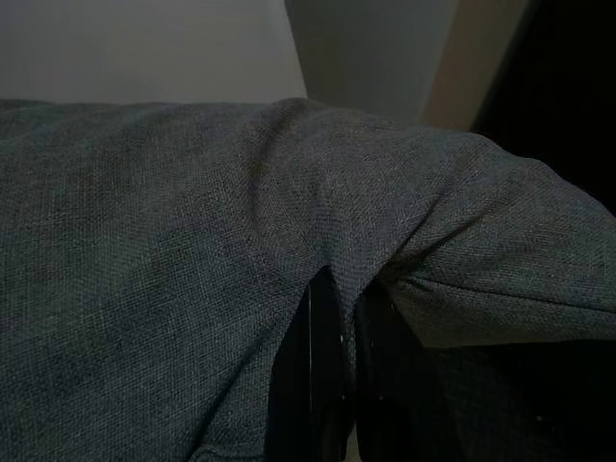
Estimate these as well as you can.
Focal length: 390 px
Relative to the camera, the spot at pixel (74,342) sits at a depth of 0.09 metres.
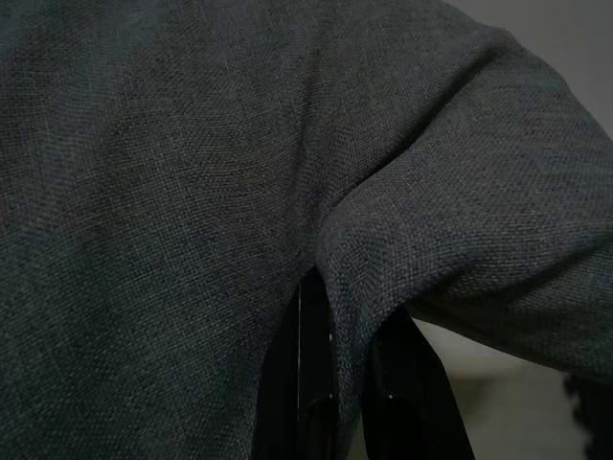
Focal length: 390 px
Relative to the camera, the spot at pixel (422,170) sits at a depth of 0.09 metres.
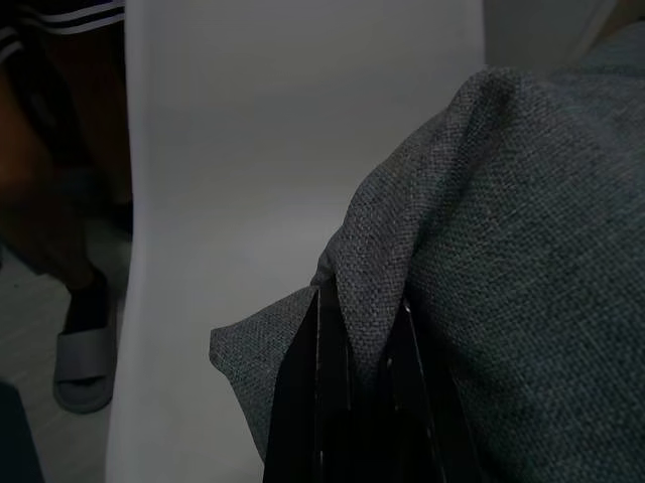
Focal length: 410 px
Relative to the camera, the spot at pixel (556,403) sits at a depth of 0.07 metres.
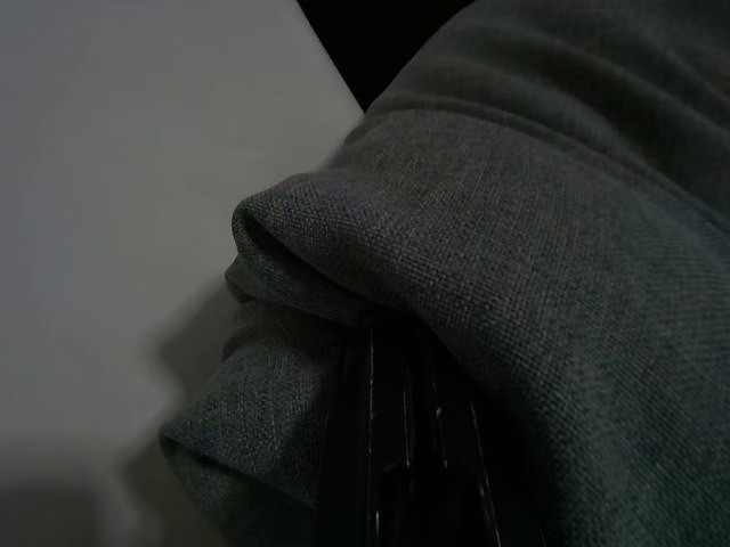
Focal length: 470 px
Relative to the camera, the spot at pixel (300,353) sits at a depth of 0.10 metres.
